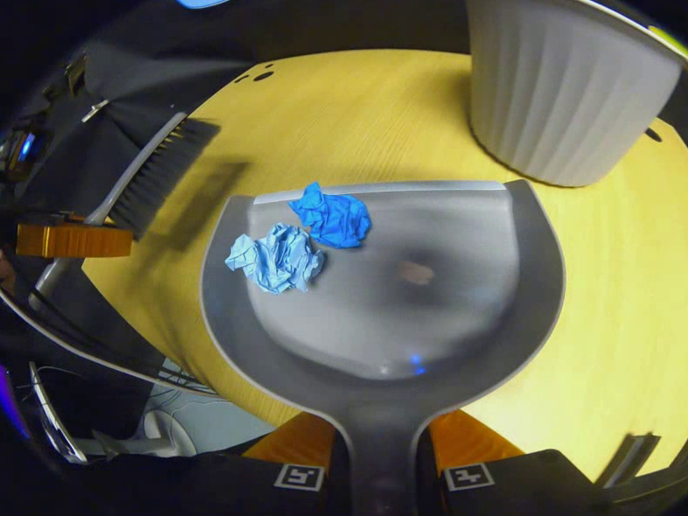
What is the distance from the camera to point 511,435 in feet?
0.354

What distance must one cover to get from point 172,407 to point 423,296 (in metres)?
1.127

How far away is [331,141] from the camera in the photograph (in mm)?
234

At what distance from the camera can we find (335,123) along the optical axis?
0.807ft

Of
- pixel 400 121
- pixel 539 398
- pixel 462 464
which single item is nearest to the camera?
pixel 462 464

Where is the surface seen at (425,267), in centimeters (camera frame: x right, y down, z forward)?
(4.5, 0.6, 15.1)

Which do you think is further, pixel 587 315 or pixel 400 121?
pixel 400 121

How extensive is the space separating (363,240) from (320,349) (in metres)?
0.075

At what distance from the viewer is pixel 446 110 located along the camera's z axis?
222 millimetres

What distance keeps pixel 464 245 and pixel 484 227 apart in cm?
1.8

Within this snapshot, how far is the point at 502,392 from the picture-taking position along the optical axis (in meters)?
0.123

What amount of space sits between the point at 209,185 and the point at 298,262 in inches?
6.79

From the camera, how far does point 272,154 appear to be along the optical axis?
0.248m

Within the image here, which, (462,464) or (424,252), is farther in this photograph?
(424,252)

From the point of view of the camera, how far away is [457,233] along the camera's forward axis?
0.496 feet

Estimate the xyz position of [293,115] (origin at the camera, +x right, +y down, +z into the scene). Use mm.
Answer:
(-62, -182, 274)

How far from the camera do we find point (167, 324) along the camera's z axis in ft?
0.658

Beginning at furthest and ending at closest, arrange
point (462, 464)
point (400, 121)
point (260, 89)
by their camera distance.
point (260, 89) → point (400, 121) → point (462, 464)

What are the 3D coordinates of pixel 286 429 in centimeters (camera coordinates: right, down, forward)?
(-2.6, 7.8, 9.2)

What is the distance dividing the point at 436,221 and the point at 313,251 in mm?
75

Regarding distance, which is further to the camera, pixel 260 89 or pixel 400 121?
pixel 260 89

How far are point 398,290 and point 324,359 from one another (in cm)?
5.9

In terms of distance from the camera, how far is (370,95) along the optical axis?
25.8cm
